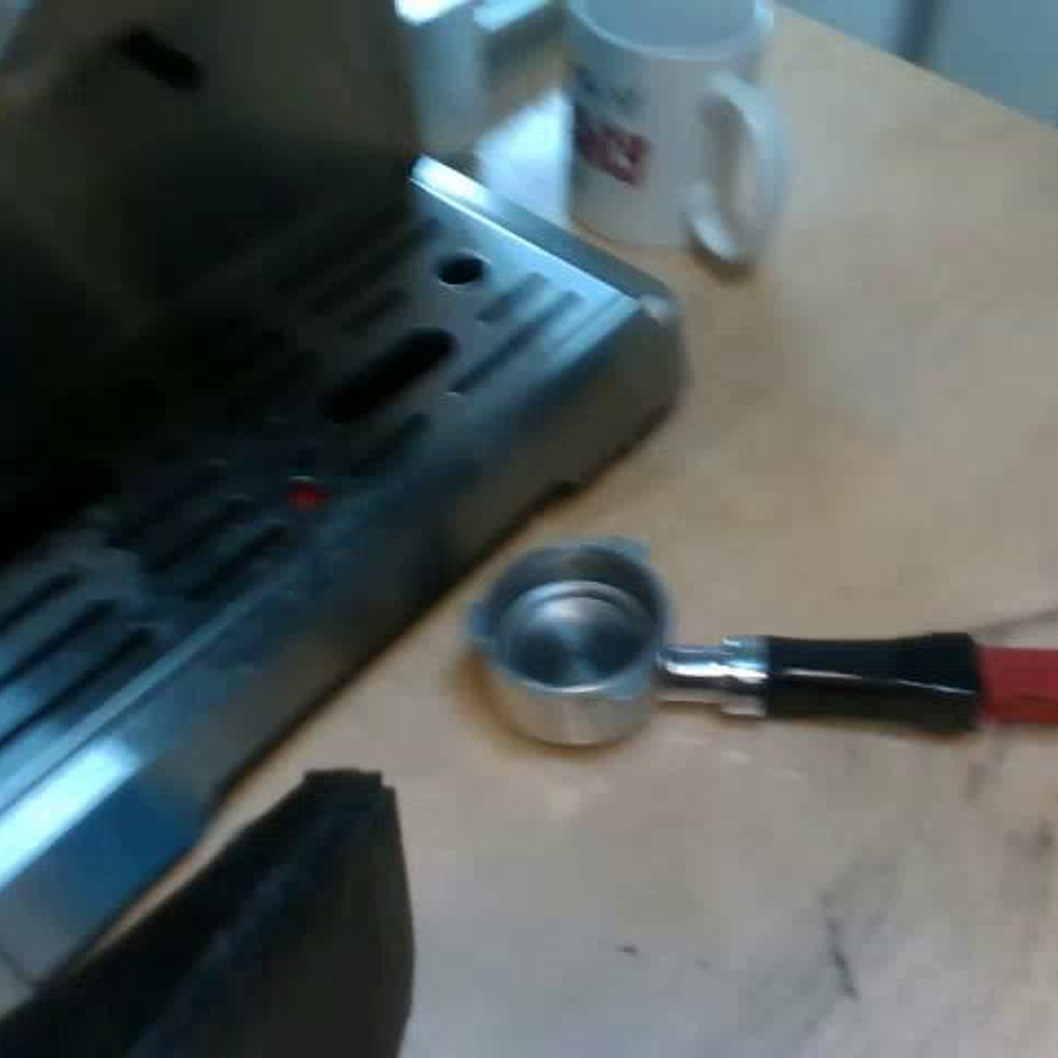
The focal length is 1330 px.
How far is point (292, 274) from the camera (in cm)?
47.1
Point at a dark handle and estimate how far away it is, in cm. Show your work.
Pixel: (918, 682)
Edges: (769, 687), (980, 682)
Span in pixels = √((980 − 769)² + (687 − 682)²) = 211 px
Physical span ≈ 6.7 cm
Depth = focal length × physical span / span in pixels = 1330 × 6.7 / 211 = 42.2 cm
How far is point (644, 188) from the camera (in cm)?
57.2
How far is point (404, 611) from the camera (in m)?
0.428
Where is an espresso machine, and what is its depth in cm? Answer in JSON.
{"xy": [296, 364], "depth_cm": 44.3}
